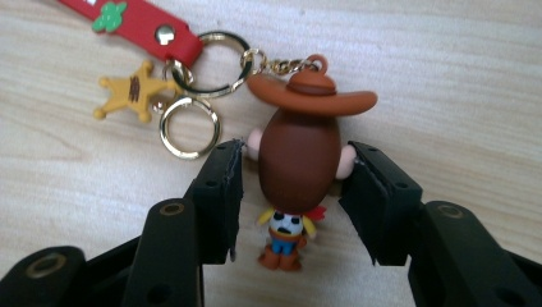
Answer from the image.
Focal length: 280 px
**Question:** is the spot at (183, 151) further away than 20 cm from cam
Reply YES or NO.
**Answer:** NO

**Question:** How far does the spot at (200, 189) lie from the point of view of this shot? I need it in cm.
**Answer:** Close to 6.8 cm.

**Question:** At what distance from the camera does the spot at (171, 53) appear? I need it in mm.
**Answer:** Roughly 101 mm from the viewpoint.

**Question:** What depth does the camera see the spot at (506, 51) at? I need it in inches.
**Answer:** 4.3 in from the camera.

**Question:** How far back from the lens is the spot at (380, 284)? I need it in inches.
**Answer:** Its depth is about 4.3 in.

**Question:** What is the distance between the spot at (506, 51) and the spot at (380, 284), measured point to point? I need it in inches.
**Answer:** I'd say 4.1 in.

